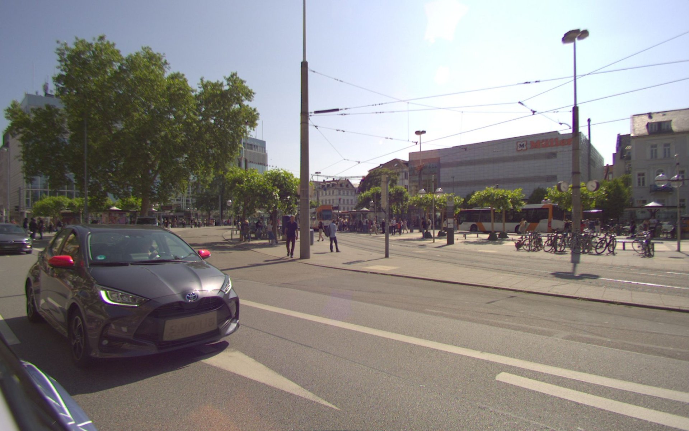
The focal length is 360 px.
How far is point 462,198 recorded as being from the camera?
6710 cm

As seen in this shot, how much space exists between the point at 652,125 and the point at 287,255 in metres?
61.3

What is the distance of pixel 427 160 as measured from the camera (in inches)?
2806

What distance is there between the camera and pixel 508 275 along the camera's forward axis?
1243 centimetres

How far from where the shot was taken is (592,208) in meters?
24.7

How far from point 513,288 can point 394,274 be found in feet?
12.4

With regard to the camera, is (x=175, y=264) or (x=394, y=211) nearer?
(x=175, y=264)

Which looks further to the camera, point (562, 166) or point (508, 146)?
point (508, 146)

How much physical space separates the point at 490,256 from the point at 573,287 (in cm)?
919

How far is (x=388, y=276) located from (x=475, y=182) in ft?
196

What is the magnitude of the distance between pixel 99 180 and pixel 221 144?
12693 millimetres

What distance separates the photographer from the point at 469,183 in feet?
218

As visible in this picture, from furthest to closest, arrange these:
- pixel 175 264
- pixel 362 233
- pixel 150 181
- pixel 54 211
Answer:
pixel 54 211
pixel 362 233
pixel 150 181
pixel 175 264

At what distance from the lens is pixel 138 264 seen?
4988mm

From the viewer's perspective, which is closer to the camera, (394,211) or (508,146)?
(394,211)

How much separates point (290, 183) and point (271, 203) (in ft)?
6.36

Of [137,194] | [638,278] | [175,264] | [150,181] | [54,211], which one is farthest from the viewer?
[54,211]

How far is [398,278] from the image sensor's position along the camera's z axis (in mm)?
11163

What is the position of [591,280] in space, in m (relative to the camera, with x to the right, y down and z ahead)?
(7.74, 1.98, 11.00)

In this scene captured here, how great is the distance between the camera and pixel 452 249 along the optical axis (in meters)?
24.2

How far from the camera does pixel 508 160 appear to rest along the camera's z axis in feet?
206

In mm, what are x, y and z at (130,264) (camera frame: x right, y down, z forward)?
(-3423, 803, 5875)

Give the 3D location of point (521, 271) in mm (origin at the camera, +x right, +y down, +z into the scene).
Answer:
(6706, 2042, 13126)
